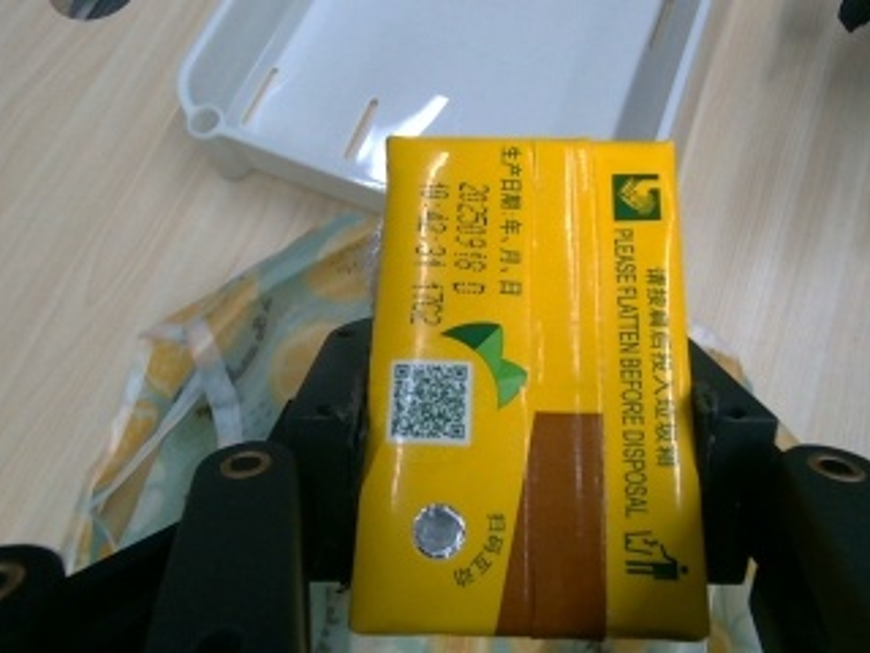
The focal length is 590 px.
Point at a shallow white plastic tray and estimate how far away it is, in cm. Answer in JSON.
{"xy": [314, 77], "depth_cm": 29.7}
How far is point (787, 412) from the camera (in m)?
0.249
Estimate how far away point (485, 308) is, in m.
0.080
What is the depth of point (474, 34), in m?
0.302
